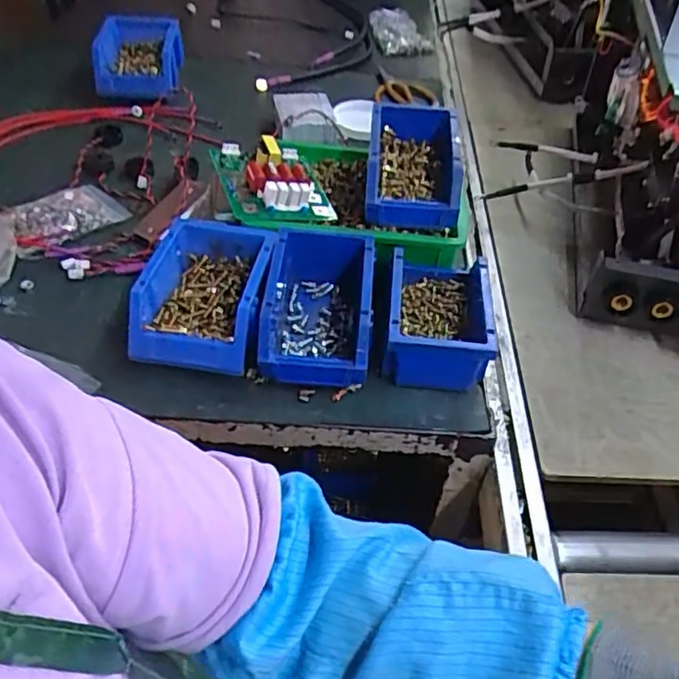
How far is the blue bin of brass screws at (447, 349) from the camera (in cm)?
62.9
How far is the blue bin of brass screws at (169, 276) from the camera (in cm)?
59.7
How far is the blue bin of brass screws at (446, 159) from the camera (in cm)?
69.9
